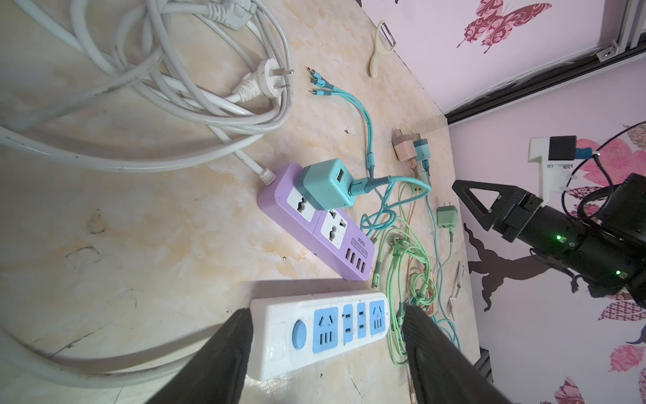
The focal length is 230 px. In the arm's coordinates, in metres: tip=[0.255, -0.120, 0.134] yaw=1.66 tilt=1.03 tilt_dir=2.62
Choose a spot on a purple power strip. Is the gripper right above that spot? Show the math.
Purple power strip: at (348, 258)
Spot straight below the gripper: (214, 298)
Gap right in the picture ≈ 0.133 m
Gap up in the picture ≈ 0.031 m
Picture right, in the arm's axes = (cos(yaw), sin(yaw)) = (cos(1.66), sin(1.66)) = (-0.089, 0.996)
Picture up, in the arm's axes = (-sin(yaw), cos(yaw)) = (-0.996, -0.089)
Move = gap right · picture right + gap up · picture up = 0.133 · (-0.089, 0.996) + 0.031 · (-0.996, -0.089) = (-0.043, 0.130) m
Goal = tip + move = (0.255, -0.120) + (-0.043, 0.130) = (0.212, 0.010) m
Length of the move = √((-0.043)² + 0.130²) = 0.137 m
Lined up (within 0.02 m)? 0.137 ≥ 0.02, so no
